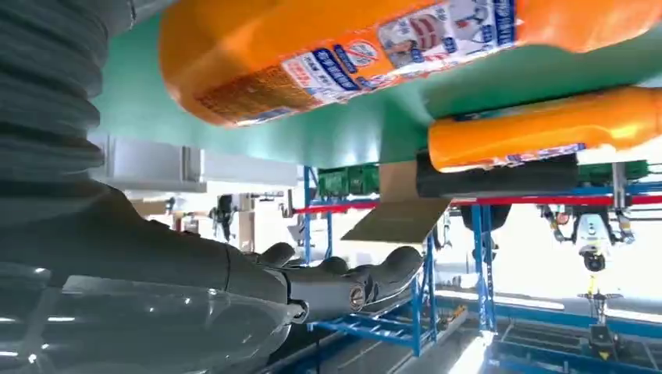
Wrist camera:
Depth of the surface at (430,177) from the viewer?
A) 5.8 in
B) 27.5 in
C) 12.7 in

B) 27.5 in

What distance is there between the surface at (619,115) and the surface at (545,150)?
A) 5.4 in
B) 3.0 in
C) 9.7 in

B) 3.0 in

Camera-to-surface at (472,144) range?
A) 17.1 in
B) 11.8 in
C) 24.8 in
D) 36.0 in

A) 17.1 in

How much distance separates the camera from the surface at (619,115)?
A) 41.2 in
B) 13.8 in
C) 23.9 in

B) 13.8 in

